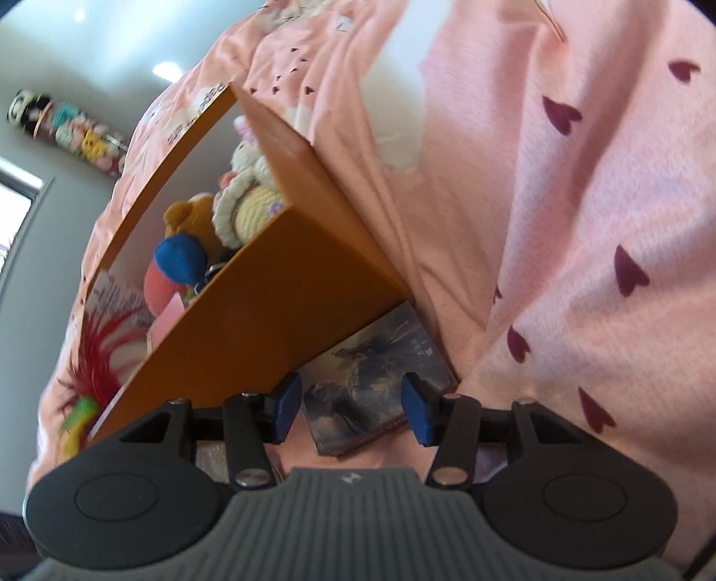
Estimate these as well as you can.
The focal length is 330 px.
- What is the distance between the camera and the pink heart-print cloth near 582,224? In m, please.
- Around 0.092 m.
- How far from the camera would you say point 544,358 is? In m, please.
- The depth is 0.093 m.
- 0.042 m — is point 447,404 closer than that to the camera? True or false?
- False.
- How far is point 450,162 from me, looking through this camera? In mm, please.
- Roughly 144 mm from the viewpoint.
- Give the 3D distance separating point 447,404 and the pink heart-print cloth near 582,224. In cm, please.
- My estimate is 7.5 cm.
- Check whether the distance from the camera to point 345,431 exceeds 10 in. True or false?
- False.
